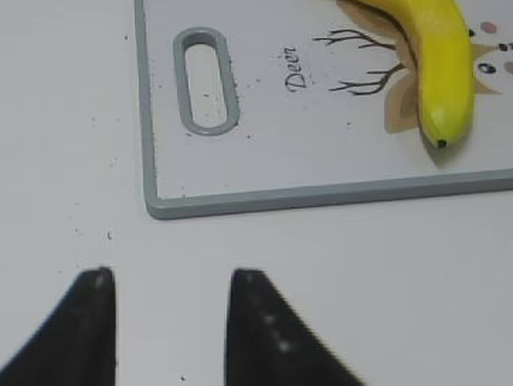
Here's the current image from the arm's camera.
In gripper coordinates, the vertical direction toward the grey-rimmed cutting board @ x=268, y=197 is down.
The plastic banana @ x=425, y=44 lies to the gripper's right.
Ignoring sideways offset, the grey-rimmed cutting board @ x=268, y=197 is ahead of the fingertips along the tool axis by 27 centimetres.
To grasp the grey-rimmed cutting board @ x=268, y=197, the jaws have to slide right.
